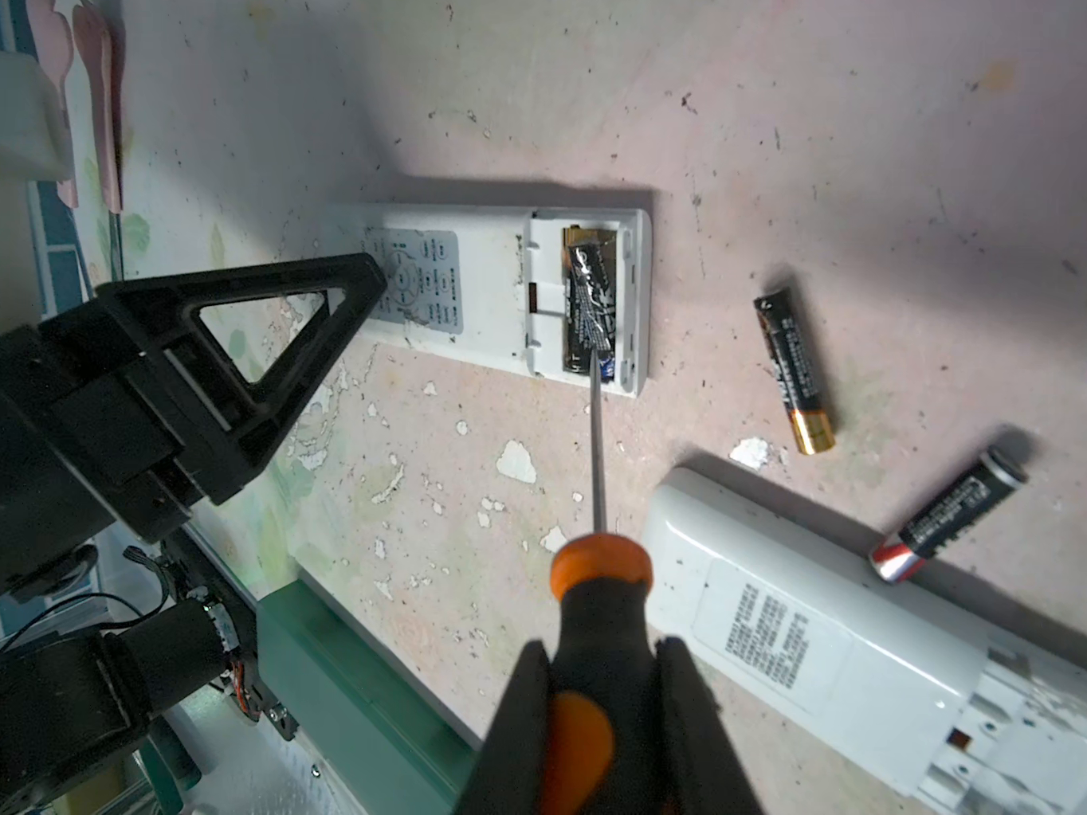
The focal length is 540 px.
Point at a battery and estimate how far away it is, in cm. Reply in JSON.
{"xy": [985, 484], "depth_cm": 12.8}
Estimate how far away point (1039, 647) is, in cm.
13.7
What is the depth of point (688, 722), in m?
0.064
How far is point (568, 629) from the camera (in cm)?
8.0
